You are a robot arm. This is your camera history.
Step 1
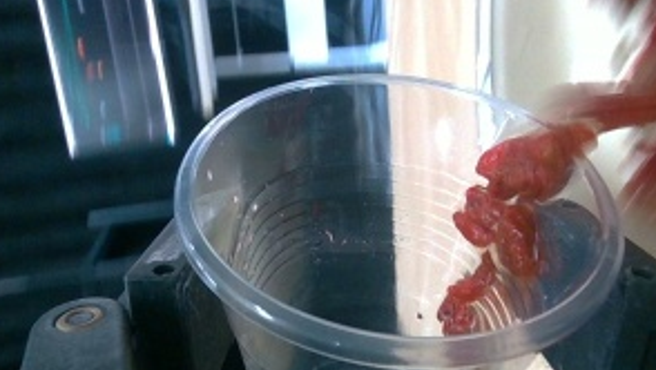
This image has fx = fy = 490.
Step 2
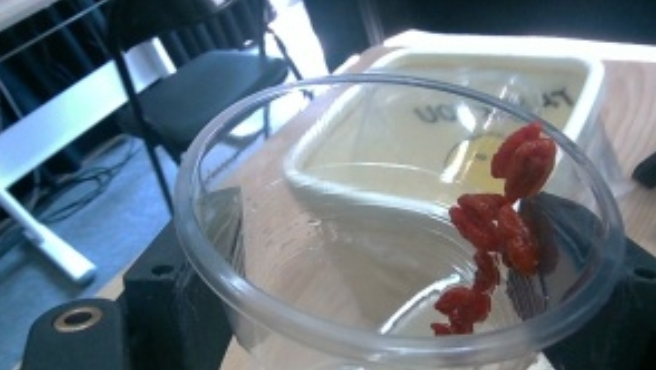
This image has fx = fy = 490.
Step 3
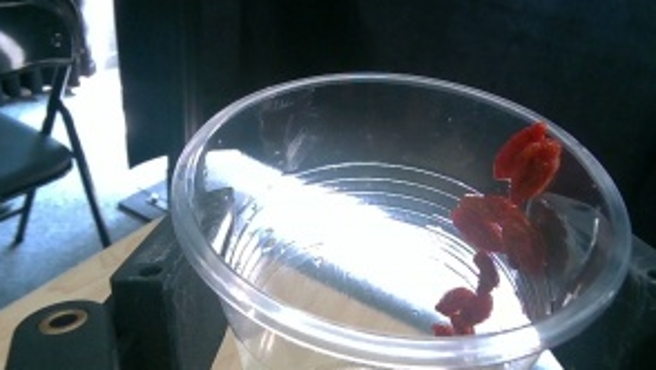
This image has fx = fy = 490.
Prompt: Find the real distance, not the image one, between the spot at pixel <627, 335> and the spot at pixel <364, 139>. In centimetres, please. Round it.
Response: roughly 8 centimeters

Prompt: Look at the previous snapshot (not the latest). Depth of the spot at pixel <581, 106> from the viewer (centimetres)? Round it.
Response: roughly 26 centimeters

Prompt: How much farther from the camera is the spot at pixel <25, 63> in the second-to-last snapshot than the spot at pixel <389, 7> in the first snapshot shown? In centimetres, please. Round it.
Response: 132 centimeters

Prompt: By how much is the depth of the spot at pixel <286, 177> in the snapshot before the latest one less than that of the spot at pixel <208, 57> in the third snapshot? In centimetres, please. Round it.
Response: 127 centimeters

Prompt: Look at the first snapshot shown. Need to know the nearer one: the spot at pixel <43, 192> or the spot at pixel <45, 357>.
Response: the spot at pixel <45, 357>

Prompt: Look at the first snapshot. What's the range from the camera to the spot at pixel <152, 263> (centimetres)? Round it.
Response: roughly 8 centimeters

